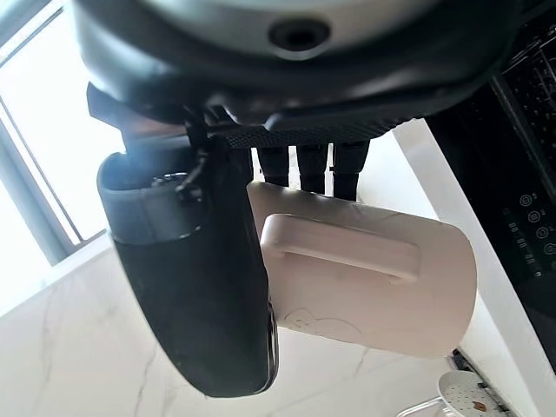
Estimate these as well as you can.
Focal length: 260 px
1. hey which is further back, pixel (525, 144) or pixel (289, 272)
pixel (525, 144)
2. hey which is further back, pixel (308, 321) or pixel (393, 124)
pixel (308, 321)
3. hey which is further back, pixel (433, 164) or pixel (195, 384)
pixel (433, 164)
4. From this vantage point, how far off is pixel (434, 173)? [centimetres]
approximately 32.2 cm
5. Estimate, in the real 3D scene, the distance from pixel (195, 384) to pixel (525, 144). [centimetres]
approximately 43.9 cm
